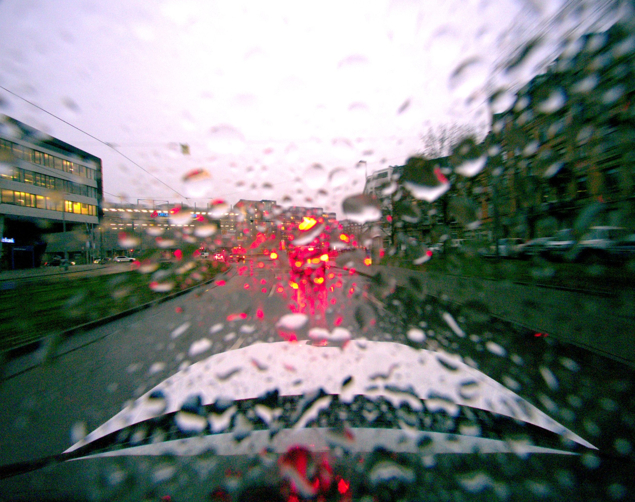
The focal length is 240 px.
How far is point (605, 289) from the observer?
18.4ft

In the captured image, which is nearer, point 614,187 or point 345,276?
point 345,276

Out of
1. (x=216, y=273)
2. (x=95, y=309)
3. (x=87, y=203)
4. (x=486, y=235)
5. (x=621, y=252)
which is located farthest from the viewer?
(x=87, y=203)

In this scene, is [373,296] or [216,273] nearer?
[373,296]

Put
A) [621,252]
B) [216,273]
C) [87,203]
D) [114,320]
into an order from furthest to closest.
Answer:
[87,203] > [216,273] > [621,252] > [114,320]

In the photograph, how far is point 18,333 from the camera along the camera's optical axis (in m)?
4.33

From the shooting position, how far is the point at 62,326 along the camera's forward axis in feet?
15.7

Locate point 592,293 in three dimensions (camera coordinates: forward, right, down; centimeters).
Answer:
(567, 645, 104)

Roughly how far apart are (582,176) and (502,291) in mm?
27132

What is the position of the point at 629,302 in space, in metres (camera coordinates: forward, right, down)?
(4.85, 6.28, 1.06)

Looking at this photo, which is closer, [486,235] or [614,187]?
[614,187]

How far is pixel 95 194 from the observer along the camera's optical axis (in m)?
48.9

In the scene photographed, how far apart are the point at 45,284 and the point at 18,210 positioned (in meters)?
40.2

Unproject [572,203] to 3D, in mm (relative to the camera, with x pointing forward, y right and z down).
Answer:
(23875, 25219, -4613)

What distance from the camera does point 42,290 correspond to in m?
10.9

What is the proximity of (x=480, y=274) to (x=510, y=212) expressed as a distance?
99.4 ft

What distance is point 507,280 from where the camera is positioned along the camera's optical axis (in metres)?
8.15

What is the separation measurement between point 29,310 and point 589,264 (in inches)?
754

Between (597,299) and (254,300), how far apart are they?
28.0ft

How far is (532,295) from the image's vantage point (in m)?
6.02

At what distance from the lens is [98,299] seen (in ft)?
24.8

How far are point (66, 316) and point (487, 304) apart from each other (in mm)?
9915

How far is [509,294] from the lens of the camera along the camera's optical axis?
6.46 metres
